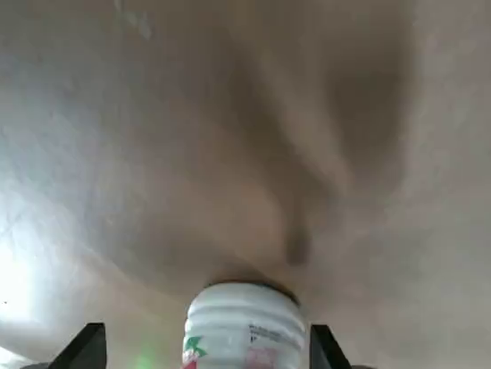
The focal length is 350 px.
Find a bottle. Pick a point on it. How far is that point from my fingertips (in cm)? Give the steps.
Where the fingertips would meet: at (210, 329), depth ≈ 15.6 cm
Bottle: at (245, 331), depth ≈ 15.9 cm
Forward = object depth − fingertip depth = 15.9 − 15.6 = 0.3 cm
Right of the fingertips ≈ 1.6 cm
Down from the fingertips ≈ 0.2 cm
Total distance = √(forward² + right² + down²) = √(0.3² + 1.6² + 0.2²) = 1.6 cm
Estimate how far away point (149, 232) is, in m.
0.16
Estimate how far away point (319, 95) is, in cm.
9.5
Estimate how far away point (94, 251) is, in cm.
18.4
